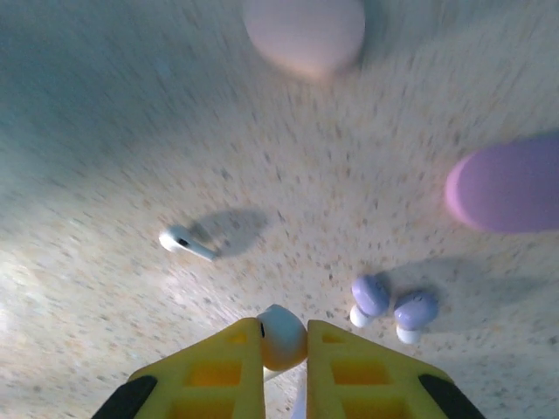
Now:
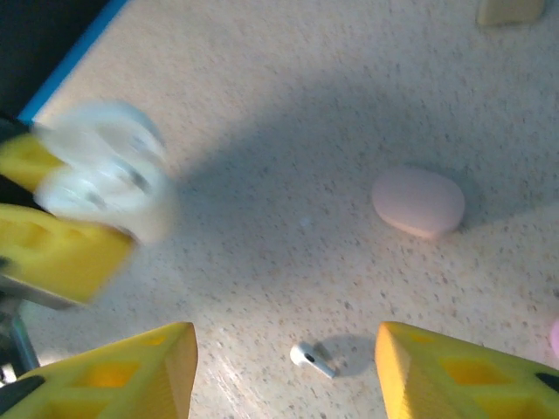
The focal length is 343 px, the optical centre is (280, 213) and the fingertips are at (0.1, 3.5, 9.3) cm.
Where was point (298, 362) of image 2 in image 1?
[170, 248]
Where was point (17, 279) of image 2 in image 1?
out of view
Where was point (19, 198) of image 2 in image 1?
out of view
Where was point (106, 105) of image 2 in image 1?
out of view
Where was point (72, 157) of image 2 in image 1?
out of view
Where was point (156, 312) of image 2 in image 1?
out of view
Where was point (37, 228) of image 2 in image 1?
out of view
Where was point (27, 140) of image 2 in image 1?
out of view
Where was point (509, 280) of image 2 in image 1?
[409, 127]
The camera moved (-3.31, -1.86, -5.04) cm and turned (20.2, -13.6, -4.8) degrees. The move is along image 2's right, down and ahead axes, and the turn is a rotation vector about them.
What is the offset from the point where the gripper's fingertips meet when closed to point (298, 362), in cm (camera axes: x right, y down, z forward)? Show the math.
In image 1: (170, 248)
Lens distortion: small
Corrected for the turn = (170, 248) rotated by (-20.2, 13.6, 4.8) degrees = (241, 369)
Shift in x = 241 − 298 = -57 px
Pixels from centre = 241 − 280 = -39 px
Depth = (focal length × move right − pixels from centre × move ahead) / shift = (343 × (-3.31) − (-39) × (-5.04)) / (-57) = (-1135.33 − 196.56) / (-57) = -1331.89 / (-57) = 23.4 cm
Right of the camera = (x − centre x) × depth / focal length = (298 − 280) × 23.4 / 343 = 1.2 cm
Down from the camera = (y − centre y) × depth / focal length = (362 − 213) × 23.4 / 343 = 10.2 cm
From the fingertips = (right, down, depth) − fingertips = (1.2, 10.2, 23.4) − (0.1, 3.5, 9.3) = (1.1, 6.7, 14.1) cm
If I closed now, would that point be between the fingertips? no
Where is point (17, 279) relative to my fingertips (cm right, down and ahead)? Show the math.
In image 1: out of view, so can't triangulate
Depth ≈ 11.3 cm
Right of the camera = (x − centre x) × depth / focal length = (17 − 280) × 11.3 / 343 = -8.7 cm
Down from the camera = (y − centre y) × depth / focal length = (279 − 213) × 11.3 / 343 = 2.2 cm
From the fingertips = (right, down, depth) − fingertips = (-8.7, 2.2, 11.3) − (0.1, 3.5, 9.3) = (-8.8, -1.3, 2.0) cm
If I closed now, would that point be between the fingertips? no
